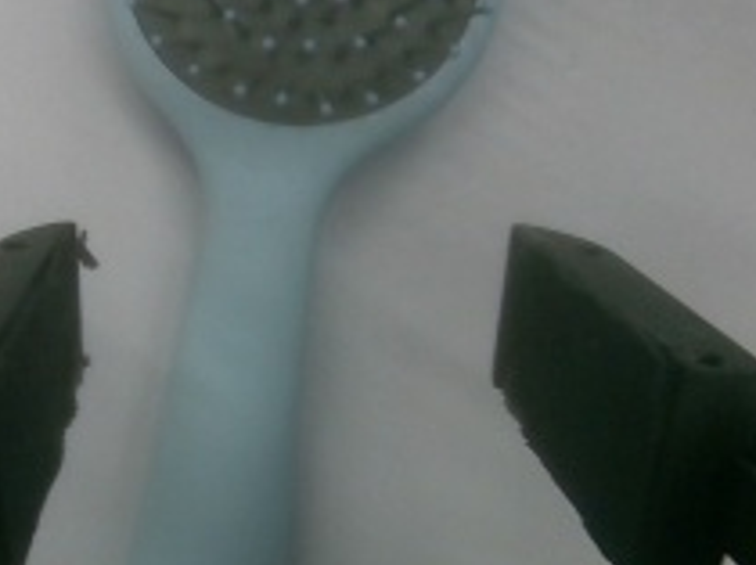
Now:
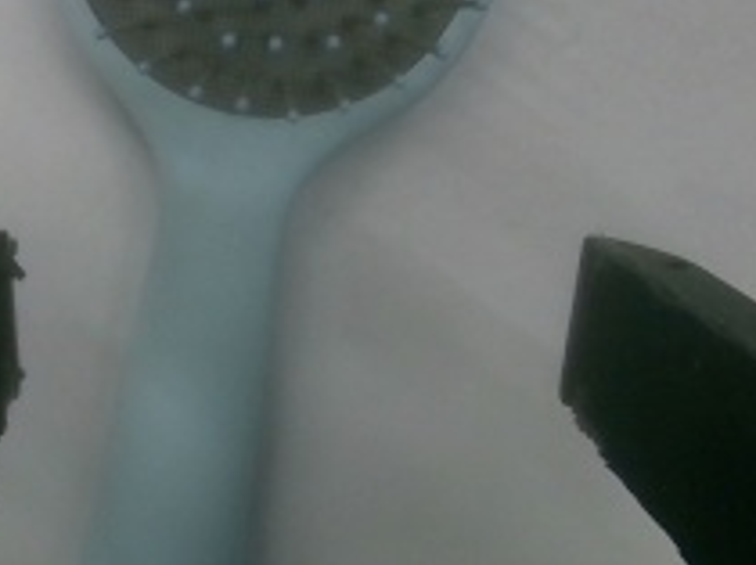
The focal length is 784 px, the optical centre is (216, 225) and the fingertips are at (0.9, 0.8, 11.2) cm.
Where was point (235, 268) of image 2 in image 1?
[273, 265]
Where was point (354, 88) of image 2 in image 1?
[378, 96]
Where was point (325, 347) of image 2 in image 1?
[356, 350]
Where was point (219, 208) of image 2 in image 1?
[258, 209]
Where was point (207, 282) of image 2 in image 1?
[246, 279]
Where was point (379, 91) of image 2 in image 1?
[401, 100]
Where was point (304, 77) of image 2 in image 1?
[333, 86]
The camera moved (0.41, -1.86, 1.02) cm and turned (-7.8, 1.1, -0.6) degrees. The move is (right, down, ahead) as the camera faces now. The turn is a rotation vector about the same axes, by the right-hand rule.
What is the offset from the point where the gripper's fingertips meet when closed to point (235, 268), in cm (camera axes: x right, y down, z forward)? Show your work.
In image 1: (273, 265)
Lens distortion: small
Without the rotation = (273, 265) rotated by (7.8, -1.1, 0.6) degrees = (258, 159)
Shift in y = 159 - 268 = -109 px
Pixels from centre = 159 - 225 = -66 px
Depth = (focal length * move down - pixels from centre * move ahead) / shift = (784 * (-1.86) - (-66) * 1.02) / (-109) = (-1458.24 - (-67.32)) / (-109) = -1390.92 / (-109) = 12.8 cm
Right of the camera = (x - centre x) * depth / focal length = (235 - 216) * 12.8 / 784 = 0.3 cm
Down from the camera = (y - centre y) * depth / focal length = (268 - 225) * 12.8 / 784 = 0.7 cm
From the fingertips = (right, down, depth) - fingertips = (0.3, 0.7, 12.8) - (0.9, 0.8, 11.2) = (-0.6, -0.1, 1.6) cm
Would the fingertips close on that exact spot? no
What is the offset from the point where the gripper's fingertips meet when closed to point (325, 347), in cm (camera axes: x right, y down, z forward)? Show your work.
In image 1: (356, 350)
Lens distortion: small
Without the rotation = (356, 350) rotated by (7.8, -1.1, 0.6) degrees = (338, 243)
Shift in y = 243 - 347 = -104 px
Pixels from centre = 243 - 225 = 18 px
Depth = (focal length * move down - pixels from centre * move ahead) / shift = (784 * (-1.86) - 18 * 1.02) / (-104) = (-1458.24 - 18.36) / (-104) = -1476.6 / (-104) = 14.2 cm
Right of the camera = (x - centre x) * depth / focal length = (325 - 216) * 14.2 / 784 = 2.0 cm
Down from the camera = (y - centre y) * depth / focal length = (347 - 225) * 14.2 / 784 = 2.2 cm
From the fingertips = (right, down, depth) - fingertips = (2.0, 2.2, 14.2) - (0.9, 0.8, 11.2) = (1.1, 1.4, 3.0) cm
Would the fingertips close on that exact spot? no
